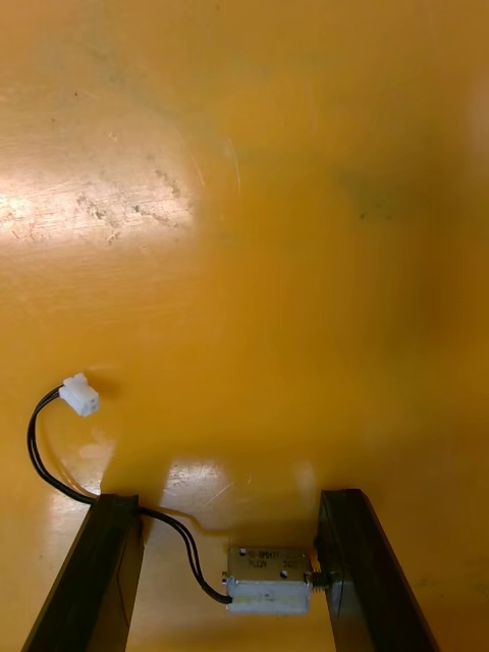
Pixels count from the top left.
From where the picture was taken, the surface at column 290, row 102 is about 2.9 in away.
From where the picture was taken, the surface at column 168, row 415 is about 3.7 in away.
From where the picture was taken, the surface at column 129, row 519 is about 3.5 in away.
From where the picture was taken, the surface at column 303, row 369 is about 3.5 in away.
